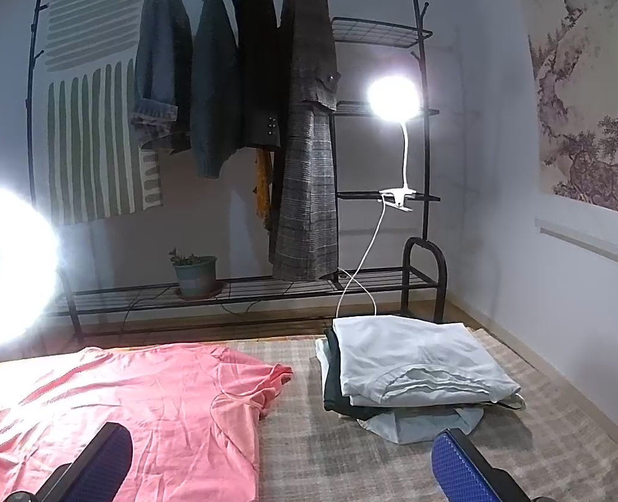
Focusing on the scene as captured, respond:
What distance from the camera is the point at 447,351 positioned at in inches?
19.58

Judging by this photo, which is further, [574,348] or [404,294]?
[404,294]

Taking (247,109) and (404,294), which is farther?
(404,294)

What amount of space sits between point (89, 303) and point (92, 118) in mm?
732

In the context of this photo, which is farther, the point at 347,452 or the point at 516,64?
the point at 516,64

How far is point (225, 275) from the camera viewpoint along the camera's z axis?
1.551 m

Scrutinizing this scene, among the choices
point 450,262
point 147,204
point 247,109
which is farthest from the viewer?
point 450,262

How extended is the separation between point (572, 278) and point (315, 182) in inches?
33.18

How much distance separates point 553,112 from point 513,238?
0.517 metres

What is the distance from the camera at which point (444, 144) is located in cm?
153.3

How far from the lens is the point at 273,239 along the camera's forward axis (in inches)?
42.94

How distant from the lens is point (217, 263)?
60.26 inches

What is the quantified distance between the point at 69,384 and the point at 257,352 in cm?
33.6

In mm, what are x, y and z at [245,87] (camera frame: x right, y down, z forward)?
(-155, -438, 886)

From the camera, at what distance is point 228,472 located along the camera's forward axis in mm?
317

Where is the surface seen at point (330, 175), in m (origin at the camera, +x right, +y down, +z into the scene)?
(0.065, -0.222, 1.052)

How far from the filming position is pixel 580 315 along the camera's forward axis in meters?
0.885

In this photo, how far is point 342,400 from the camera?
0.401 m

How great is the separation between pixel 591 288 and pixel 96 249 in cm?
185.3

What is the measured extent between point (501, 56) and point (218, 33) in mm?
1029

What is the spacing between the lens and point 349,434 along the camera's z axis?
395 millimetres

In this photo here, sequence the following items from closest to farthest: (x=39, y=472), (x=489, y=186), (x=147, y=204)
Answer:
(x=39, y=472) → (x=147, y=204) → (x=489, y=186)

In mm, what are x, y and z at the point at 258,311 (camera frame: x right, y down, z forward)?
(-213, 258, 1525)
